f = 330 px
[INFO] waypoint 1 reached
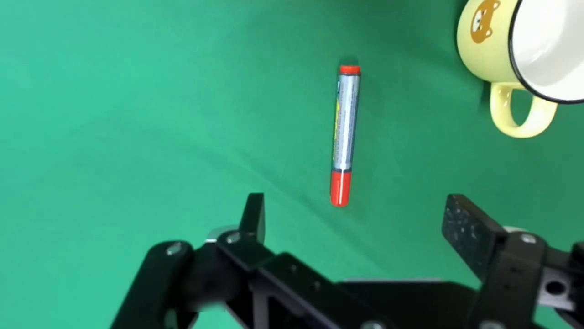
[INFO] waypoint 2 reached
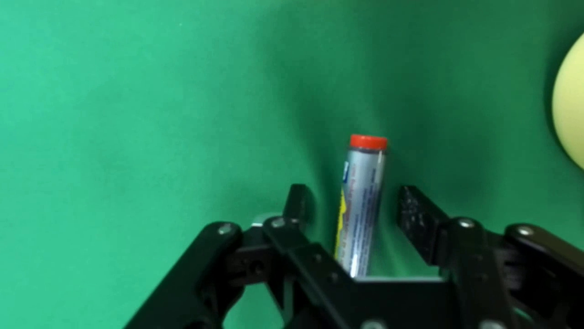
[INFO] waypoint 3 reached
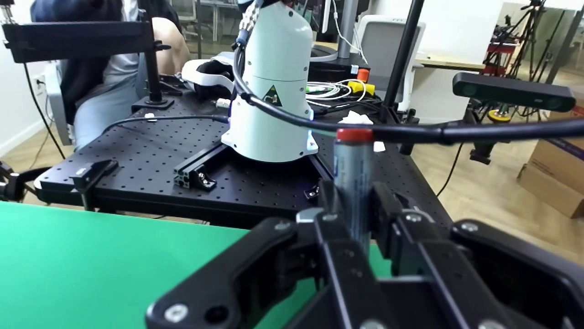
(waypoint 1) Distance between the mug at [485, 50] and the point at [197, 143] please It's about 24.4 centimeters.
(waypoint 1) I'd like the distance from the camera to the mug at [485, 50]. It's 24.0 centimeters away.
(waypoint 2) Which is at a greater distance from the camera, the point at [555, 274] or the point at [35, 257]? Probably the point at [35, 257].
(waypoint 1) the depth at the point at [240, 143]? The camera is 31.0 centimeters from the point at [240, 143].
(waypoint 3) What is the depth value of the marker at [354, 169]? It's 15.6 centimeters away.
